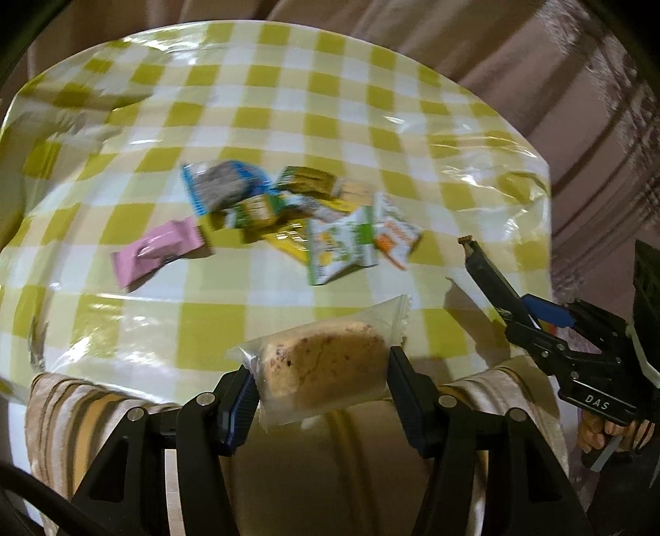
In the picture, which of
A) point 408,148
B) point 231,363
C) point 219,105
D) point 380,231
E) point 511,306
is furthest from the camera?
point 408,148

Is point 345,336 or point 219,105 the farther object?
point 219,105

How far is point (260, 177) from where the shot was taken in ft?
0.828

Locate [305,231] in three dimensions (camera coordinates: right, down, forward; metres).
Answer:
(-0.018, -0.047, 0.223)

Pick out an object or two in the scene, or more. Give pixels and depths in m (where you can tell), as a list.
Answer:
- clear-wrapped biscuit [326, 371]
- checked worktop [289, 94]: 0.348 m

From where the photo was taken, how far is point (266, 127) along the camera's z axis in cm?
32.8

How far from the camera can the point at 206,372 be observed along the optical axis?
0.169 metres

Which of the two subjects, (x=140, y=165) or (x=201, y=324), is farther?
(x=140, y=165)

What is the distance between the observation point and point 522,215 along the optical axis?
0.313m

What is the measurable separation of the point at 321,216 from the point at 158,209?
179mm

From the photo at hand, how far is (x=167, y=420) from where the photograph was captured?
6.5 cm

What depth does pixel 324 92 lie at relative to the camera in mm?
364

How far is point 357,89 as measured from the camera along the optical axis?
14.86 inches

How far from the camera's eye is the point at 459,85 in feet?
1.330

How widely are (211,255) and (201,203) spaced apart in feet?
0.167

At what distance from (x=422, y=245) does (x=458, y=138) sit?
25.9 cm

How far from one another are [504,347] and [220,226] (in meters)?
0.365

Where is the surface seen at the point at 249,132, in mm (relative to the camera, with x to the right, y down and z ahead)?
(-112, -223, 315)
